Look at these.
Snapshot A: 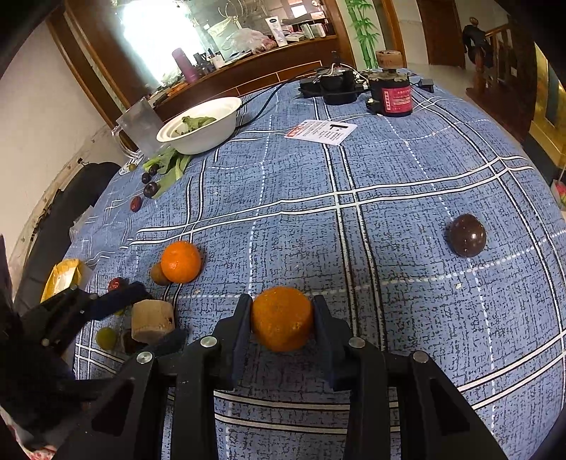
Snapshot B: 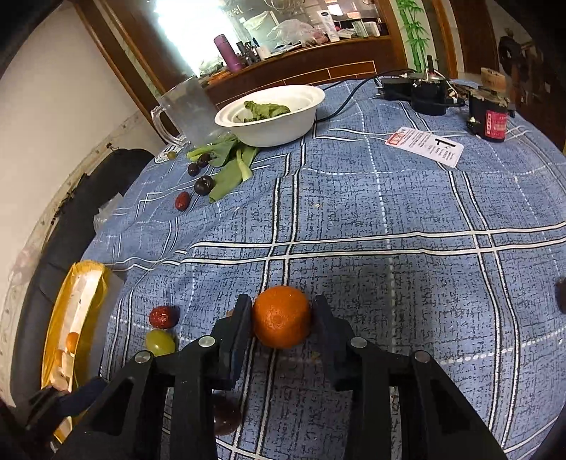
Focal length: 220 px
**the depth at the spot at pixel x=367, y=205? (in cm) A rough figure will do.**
Around 16 centimeters.

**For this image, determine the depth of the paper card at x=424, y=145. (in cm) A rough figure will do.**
It's about 18 centimeters away.

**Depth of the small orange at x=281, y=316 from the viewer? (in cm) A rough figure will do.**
Maybe 11 centimeters.

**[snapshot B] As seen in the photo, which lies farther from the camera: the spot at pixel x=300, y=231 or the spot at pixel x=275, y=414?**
It would be the spot at pixel x=300, y=231.

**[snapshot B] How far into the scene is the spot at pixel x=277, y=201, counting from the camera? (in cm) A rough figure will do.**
Roughly 18 centimeters.

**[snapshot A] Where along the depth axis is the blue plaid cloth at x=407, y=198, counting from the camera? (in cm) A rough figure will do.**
The blue plaid cloth at x=407, y=198 sits about 15 centimeters away.

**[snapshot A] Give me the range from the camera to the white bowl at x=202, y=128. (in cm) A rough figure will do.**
Close to 26 centimeters.

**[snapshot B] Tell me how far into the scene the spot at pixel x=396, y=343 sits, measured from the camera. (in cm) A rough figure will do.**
The spot at pixel x=396, y=343 sits about 10 centimeters away.

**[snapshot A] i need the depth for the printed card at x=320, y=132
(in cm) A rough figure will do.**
24 centimeters.

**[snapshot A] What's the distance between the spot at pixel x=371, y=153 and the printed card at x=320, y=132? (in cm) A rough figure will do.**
Best guess: 8 centimeters.

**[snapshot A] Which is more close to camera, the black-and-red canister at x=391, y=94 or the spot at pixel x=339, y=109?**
Closer: the black-and-red canister at x=391, y=94

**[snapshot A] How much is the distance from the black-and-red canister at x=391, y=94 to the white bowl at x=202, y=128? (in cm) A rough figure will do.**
Roughly 26 centimeters in a straight line.

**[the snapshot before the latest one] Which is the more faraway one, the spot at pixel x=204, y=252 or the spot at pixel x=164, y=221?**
That would be the spot at pixel x=164, y=221.

